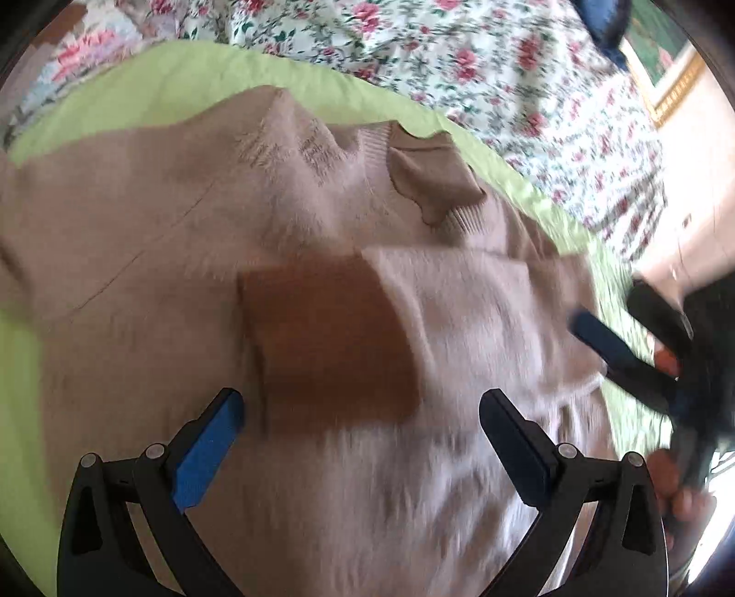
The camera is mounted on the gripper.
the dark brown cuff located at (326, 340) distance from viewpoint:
4.9 inches.
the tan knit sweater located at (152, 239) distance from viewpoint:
4.4 inches.
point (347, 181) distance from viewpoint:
7.2 inches.
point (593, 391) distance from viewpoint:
9.7 inches.
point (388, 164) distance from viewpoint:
8.3 inches.
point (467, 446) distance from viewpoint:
5.6 inches.
